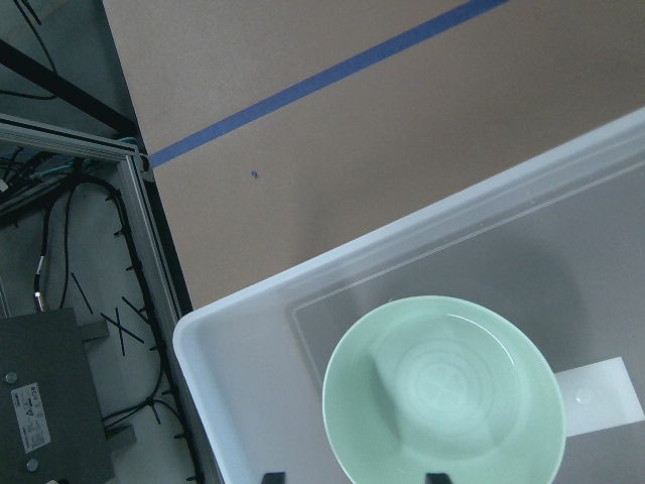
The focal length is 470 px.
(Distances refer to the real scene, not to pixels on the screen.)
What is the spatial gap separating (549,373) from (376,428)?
0.106 meters

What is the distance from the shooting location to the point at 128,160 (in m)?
1.223

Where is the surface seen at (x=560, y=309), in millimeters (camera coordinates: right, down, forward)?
(132, 36, 259)

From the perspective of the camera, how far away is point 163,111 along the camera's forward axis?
1.128 ft

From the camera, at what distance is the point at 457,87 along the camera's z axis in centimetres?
27.4

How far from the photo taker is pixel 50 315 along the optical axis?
1.158m

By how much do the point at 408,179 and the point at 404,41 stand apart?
0.274 ft

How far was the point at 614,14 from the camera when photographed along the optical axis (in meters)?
0.246

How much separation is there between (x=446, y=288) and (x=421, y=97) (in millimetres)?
116

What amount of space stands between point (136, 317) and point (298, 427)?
3.363ft

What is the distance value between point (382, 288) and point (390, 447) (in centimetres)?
9.4

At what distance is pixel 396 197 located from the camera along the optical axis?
0.289 meters

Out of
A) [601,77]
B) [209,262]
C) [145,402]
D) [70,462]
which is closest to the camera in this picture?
[601,77]

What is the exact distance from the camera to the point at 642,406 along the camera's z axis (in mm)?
247

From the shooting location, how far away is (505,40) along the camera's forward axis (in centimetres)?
26.4

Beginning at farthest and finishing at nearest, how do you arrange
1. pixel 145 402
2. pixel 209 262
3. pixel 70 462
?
1. pixel 145 402
2. pixel 70 462
3. pixel 209 262

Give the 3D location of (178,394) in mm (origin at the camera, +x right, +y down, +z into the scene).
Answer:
(-364, 379, 1183)

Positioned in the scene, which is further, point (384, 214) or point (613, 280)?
point (384, 214)

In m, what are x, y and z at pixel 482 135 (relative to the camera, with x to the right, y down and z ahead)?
(0.092, -0.063, 0.271)

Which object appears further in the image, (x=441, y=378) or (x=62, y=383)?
(x=62, y=383)

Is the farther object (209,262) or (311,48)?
(209,262)

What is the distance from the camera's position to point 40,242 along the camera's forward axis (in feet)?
4.363

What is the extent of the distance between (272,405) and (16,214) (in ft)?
4.457
